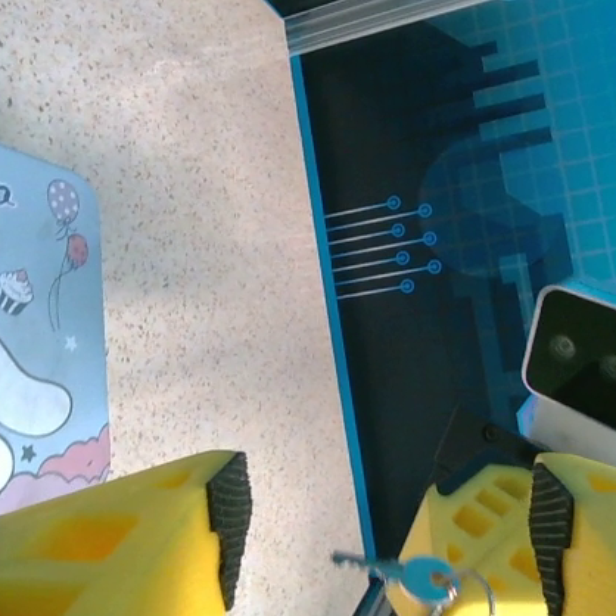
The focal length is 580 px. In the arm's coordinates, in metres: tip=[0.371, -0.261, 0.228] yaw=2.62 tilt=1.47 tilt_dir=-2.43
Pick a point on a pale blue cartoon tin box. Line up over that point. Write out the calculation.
Pale blue cartoon tin box: pixel (6, 373)
Where the gripper would land: left of the image
Error right in the image ≈ 0.029 m
Error up in the image ≈ 0.063 m
Image right, in the arm's axes = (cos(yaw), sin(yaw)) = (cos(2.62), sin(2.62)) = (-0.867, 0.498)
Image up, in the arm's axes = (-sin(yaw), cos(yaw)) = (-0.498, -0.867)
Move = error right * image right + error up * image up = 0.029 * (-0.867, 0.498) + 0.063 * (-0.498, -0.867) = (-0.057, -0.040) m
Goal = tip + move = (0.371, -0.261) + (-0.057, -0.040) = (0.314, -0.301) m
Length of the move = sqrt((-0.057)^2 + (-0.040)^2) = 0.070 m
Already lined up (within 0.02 m)? 0.070 >= 0.02, so no
